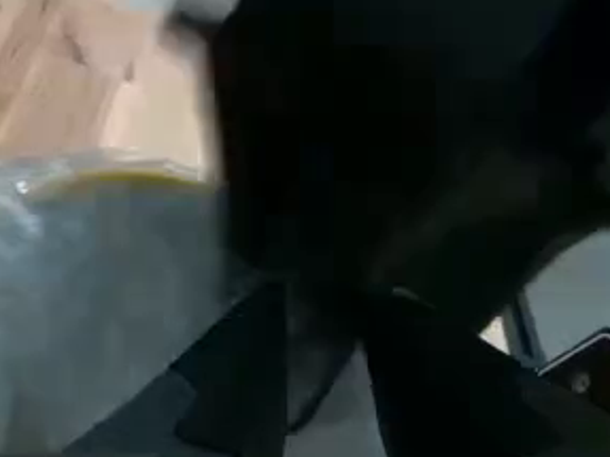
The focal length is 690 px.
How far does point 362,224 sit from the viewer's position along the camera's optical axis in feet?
0.333

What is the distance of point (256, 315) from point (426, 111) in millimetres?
34

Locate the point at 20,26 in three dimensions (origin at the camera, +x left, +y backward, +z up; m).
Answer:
(0.104, -0.242, 0.074)

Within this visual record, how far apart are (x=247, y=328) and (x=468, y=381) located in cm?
2.8

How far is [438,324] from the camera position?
0.090m

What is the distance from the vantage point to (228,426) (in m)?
0.063

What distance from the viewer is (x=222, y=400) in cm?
6.7

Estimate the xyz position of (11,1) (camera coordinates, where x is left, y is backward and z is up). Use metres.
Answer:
(0.110, -0.248, 0.085)

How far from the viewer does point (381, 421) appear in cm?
9.7

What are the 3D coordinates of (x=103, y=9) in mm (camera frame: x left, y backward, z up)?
(81, -267, 87)

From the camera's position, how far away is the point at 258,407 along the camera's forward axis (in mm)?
71

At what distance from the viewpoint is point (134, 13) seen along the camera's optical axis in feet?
0.896

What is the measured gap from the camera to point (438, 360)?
0.260ft

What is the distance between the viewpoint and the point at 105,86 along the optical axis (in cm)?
24.2
